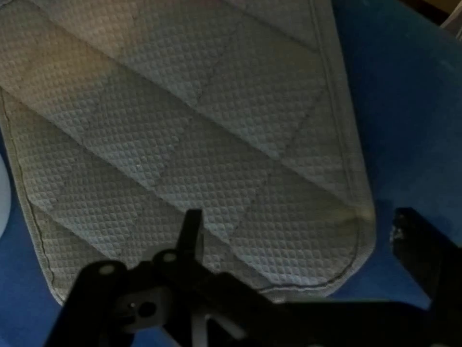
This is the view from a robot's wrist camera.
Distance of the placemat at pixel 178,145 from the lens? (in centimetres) 20.0 centimetres.
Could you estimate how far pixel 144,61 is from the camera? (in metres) 0.198 metres.
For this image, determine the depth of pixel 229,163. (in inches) 7.6 inches.
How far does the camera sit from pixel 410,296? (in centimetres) 18.5 centimetres.
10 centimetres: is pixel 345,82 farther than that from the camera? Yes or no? Yes.
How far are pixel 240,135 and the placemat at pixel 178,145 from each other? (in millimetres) 37 millimetres.
